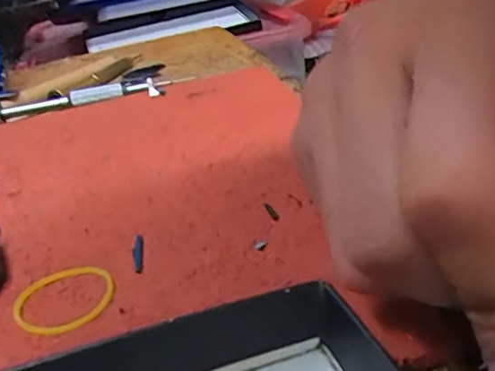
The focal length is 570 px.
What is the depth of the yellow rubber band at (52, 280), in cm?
16.9
